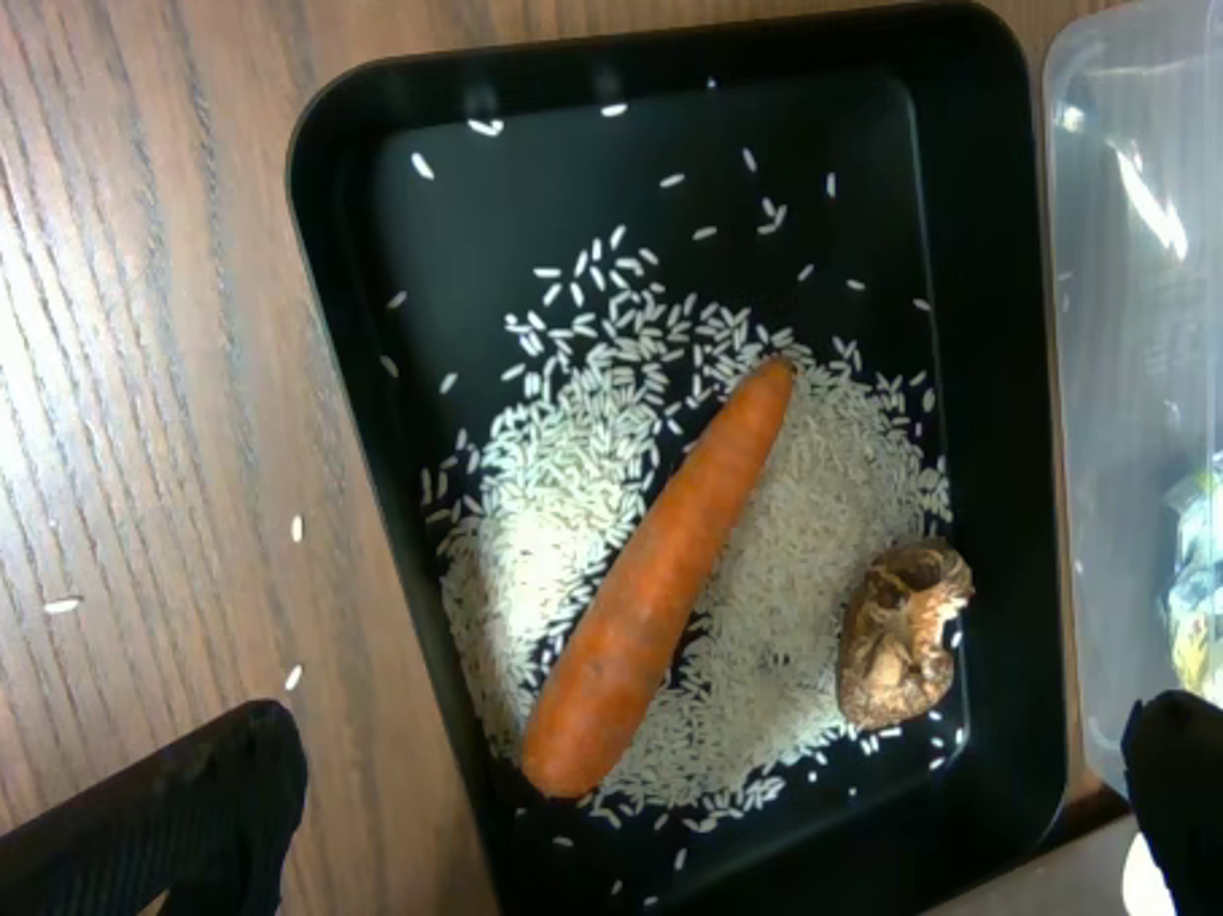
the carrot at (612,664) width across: 2.4 centimeters
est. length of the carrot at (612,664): 12.8 centimeters
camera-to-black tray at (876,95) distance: 25.8 centimeters
